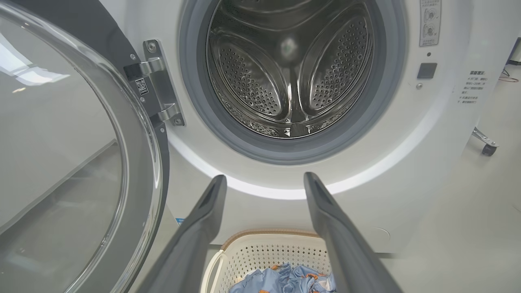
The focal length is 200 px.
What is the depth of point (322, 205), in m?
0.086
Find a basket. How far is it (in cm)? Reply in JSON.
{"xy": [255, 249], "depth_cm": 48.0}
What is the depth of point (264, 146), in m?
0.400
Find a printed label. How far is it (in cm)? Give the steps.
Position in the image: (431, 10)
Edge pixels: (420, 23), (440, 23)
Span in the image = 440 - 420 = 20 px
Actual span: about 2.5 cm
Distance = focal length * actual span / span in the image = 200 * 2.5 / 20 = 25.0 cm
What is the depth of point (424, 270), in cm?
48.7
